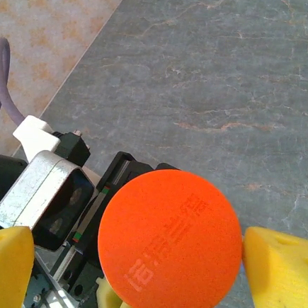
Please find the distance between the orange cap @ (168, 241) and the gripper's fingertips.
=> 11 millimeters
